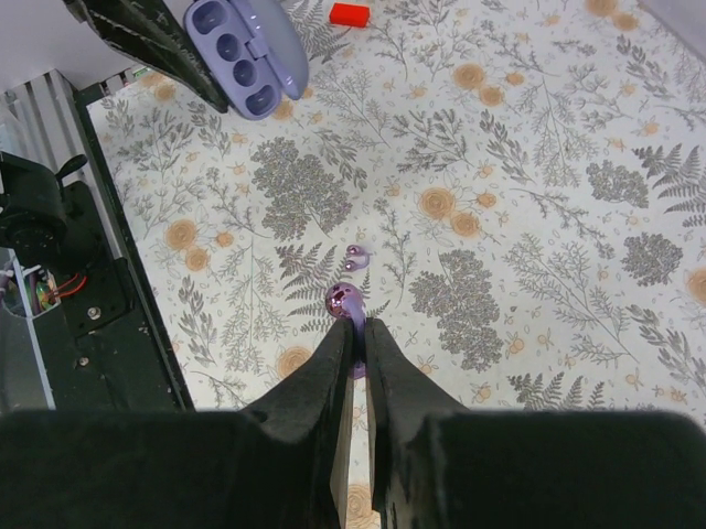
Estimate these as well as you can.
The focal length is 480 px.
distance from camera to pixel (525,386) (m)? -> Pixel (525,386) is at a depth of 0.461 m.
is pixel (295,132) further away than 1.1 m from cam
(yes/no) -> no
What's the distance from my viewpoint to pixel (495,158) (m)? -> The depth at pixel (495,158) is 0.552 m.
Depth to pixel (316,236), please. Answer in m. -> In camera coordinates, pixel (316,236) has a depth of 0.548 m.
What's the distance to pixel (96,508) from the camera position (m)? -> By my estimate, pixel (96,508) is 0.030 m from the camera.
